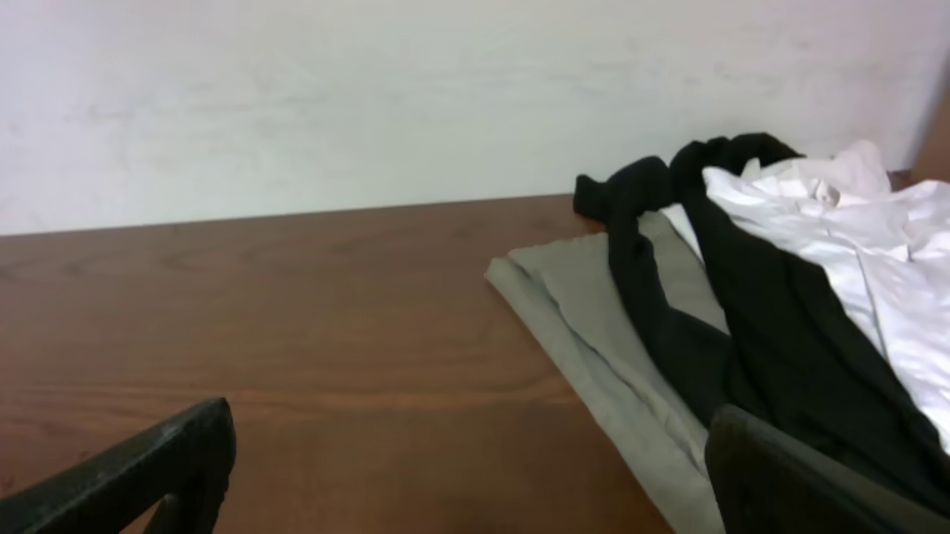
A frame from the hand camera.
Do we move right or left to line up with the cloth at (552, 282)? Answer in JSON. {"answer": "right"}
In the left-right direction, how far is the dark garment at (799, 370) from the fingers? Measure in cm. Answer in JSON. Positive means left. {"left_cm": -20.4}
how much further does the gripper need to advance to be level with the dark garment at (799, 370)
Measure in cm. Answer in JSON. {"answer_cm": 17.4}
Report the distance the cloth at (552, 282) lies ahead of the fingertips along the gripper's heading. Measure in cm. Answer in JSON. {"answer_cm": 29.4}
